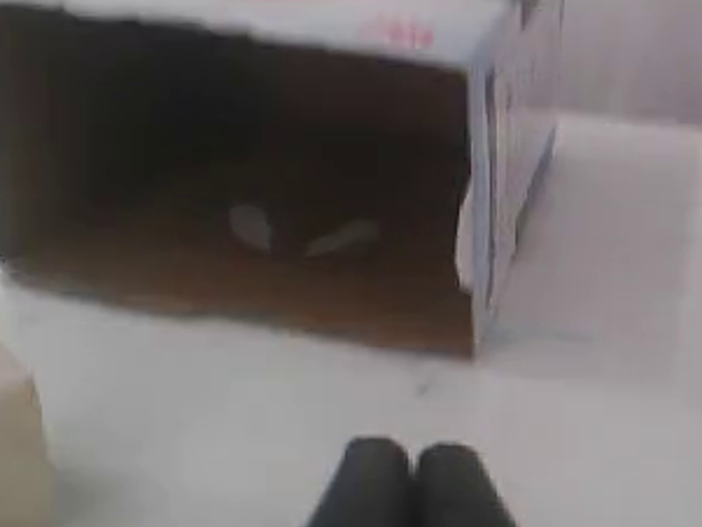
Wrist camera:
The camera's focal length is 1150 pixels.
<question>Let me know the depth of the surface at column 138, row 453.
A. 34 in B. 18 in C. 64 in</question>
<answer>B. 18 in</answer>
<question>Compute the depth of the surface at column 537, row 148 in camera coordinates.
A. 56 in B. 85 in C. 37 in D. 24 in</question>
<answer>D. 24 in</answer>
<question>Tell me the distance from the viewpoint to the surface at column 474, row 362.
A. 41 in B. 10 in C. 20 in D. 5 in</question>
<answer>C. 20 in</answer>
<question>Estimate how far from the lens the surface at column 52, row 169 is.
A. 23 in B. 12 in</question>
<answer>A. 23 in</answer>
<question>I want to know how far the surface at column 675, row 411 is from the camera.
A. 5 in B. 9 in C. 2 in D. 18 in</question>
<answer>D. 18 in</answer>
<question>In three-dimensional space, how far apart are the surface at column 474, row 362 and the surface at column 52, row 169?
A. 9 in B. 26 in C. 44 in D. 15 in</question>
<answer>A. 9 in</answer>
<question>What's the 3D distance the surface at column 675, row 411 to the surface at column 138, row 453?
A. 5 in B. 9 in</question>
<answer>B. 9 in</answer>
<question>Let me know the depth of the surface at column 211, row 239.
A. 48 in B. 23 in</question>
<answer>B. 23 in</answer>
